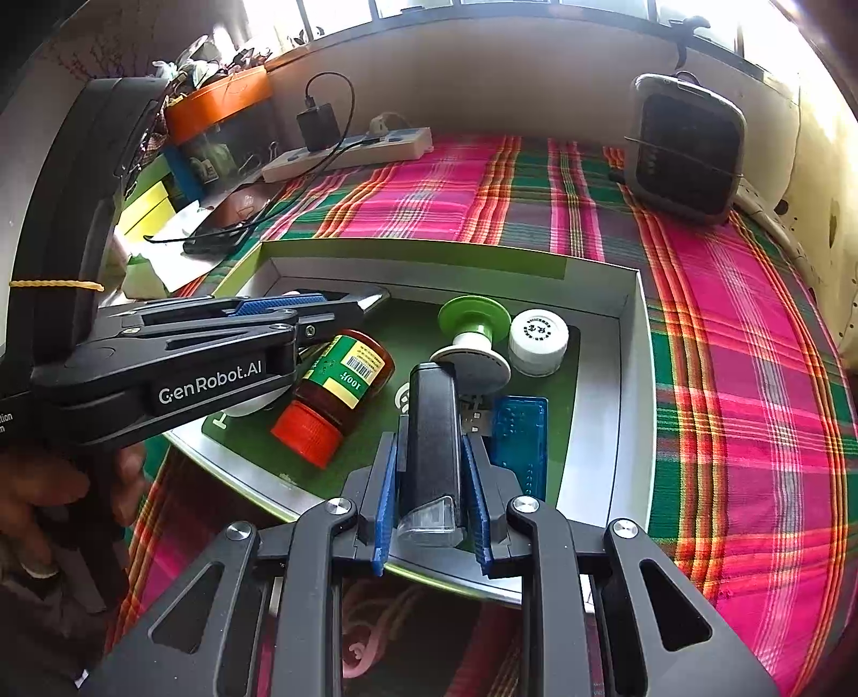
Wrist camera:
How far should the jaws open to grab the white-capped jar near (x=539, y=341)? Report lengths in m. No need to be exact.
about 0.03 m
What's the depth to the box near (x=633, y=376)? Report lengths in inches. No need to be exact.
about 5 in
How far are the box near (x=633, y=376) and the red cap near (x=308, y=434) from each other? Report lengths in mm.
about 137 mm
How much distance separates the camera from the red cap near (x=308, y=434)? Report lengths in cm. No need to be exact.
about 12 cm
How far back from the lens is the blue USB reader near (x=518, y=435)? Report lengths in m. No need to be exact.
about 0.12 m
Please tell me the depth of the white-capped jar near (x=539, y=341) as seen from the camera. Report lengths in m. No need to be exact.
about 0.14 m
